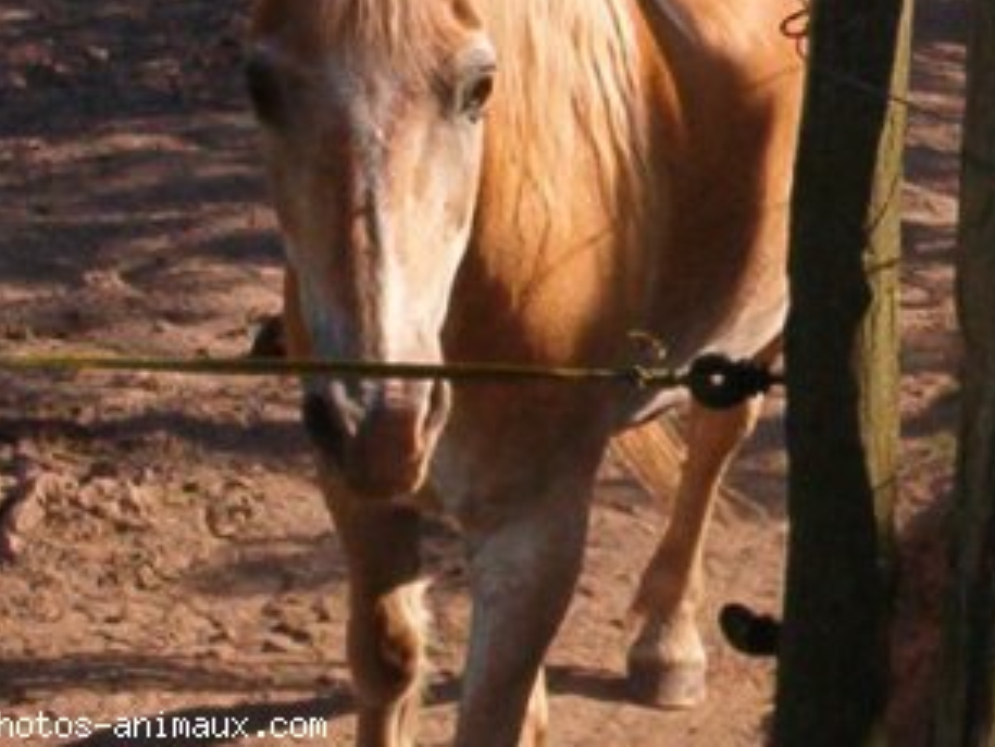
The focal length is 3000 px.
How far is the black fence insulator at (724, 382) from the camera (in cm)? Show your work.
Edge pixels: (683, 372), (781, 385)
Physical size ~ 13.8 cm
Size in pixels = sqrt((781 - 683)**2 + (385 - 372)**2) = 99 px
Depth = focal length * physical size / size in pixels = 3000 * 13.8 / 99 = 418.2 cm
